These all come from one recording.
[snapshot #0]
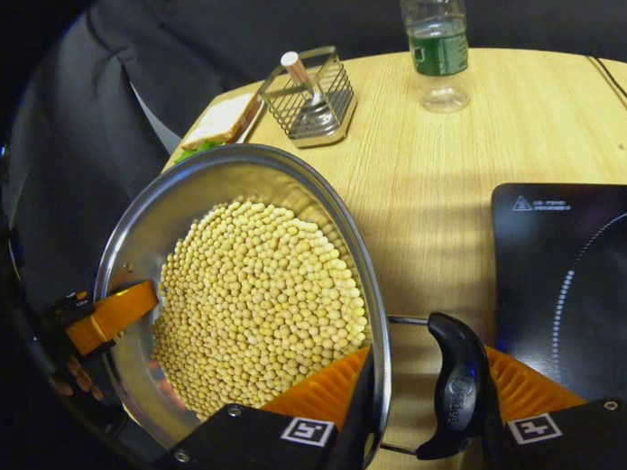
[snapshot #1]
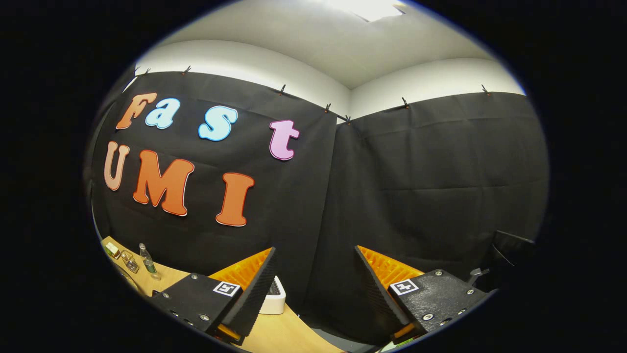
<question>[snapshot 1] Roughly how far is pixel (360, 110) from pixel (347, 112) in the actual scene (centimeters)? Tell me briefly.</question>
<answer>About 26.9 centimeters apart.</answer>
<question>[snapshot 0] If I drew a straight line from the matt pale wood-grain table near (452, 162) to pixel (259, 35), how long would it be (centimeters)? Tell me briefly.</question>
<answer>Around 52.7 centimeters.</answer>
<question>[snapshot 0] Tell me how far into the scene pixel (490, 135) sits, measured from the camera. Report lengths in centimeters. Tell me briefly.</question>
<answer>22.5 centimeters or so.</answer>
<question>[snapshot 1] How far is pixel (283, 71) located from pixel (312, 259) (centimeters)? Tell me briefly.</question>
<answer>About 244.2 centimeters.</answer>
